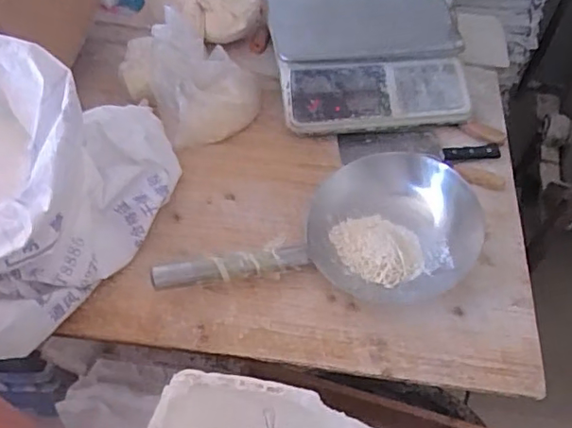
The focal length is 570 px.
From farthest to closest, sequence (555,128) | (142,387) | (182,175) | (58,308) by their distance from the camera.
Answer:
(555,128), (142,387), (182,175), (58,308)

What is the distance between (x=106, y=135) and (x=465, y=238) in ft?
1.74

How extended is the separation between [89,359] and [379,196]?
550 millimetres

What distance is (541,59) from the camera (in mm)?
1664

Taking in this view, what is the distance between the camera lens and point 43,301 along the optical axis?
0.70 meters

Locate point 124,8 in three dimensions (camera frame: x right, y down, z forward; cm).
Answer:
(-33.3, -42.3, 116.9)

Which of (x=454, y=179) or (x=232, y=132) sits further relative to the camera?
(x=232, y=132)

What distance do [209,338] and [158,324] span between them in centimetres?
7.0

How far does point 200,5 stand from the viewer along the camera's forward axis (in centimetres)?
103.5

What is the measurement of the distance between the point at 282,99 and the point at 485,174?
14.19 inches

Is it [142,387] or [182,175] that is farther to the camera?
[142,387]

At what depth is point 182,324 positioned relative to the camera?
0.75 m

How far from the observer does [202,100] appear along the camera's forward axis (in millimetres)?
923

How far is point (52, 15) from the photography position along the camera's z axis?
1.02m

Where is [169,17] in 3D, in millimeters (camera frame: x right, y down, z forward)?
(-185, -313, 900)

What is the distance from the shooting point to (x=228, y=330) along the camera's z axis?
2.457ft

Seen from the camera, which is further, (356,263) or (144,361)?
(144,361)

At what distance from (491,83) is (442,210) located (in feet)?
1.46

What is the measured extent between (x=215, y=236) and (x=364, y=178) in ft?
0.78

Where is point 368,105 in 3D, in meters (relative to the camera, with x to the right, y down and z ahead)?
(0.138, -0.182, 0.941)

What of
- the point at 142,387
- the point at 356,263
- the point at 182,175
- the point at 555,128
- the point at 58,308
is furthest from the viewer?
the point at 555,128

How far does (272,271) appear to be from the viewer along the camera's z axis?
0.78 m

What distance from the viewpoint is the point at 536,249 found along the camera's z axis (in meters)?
1.66
